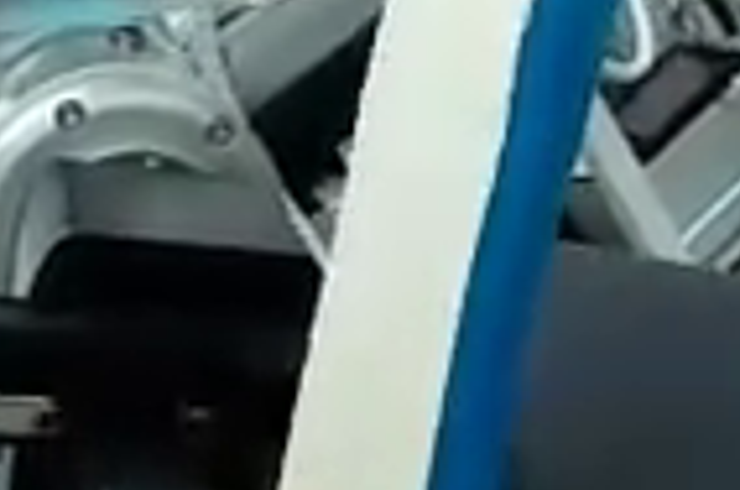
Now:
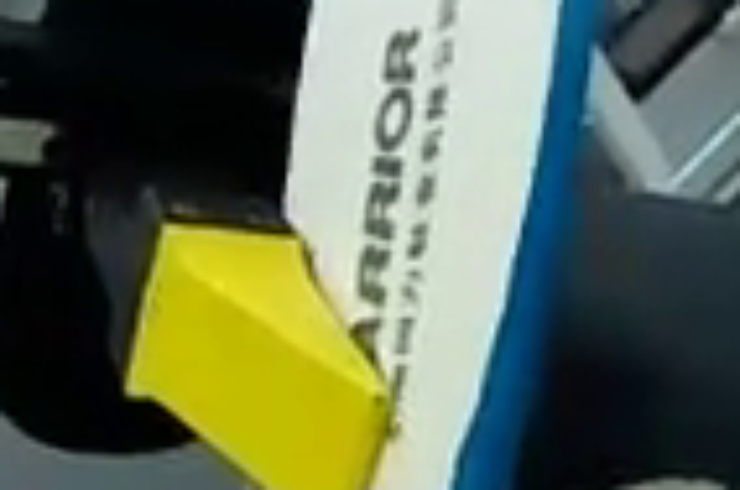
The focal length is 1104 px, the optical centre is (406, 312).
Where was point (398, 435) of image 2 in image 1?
moved
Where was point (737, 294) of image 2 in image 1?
out of view
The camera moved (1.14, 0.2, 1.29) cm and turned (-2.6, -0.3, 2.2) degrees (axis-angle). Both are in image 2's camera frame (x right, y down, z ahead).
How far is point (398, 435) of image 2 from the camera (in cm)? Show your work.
In image 1: it moved, so can't triangulate
Estimated depth ≈ 12.0 cm
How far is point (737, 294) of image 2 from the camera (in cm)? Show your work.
In image 1: out of view, so can't triangulate
Estimated depth ≈ 26.5 cm
